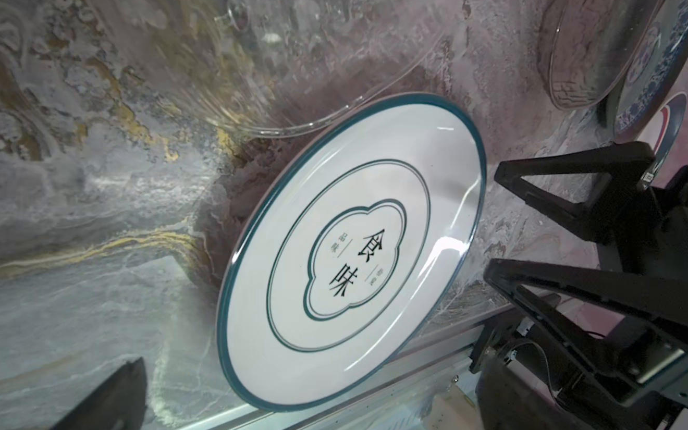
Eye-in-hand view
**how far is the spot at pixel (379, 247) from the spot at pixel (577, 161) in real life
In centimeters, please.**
13.0 cm

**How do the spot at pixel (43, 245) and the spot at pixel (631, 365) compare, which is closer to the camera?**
the spot at pixel (43, 245)

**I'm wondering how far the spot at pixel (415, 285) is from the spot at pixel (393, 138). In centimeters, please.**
11.5 cm

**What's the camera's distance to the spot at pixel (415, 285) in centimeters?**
25.3 cm

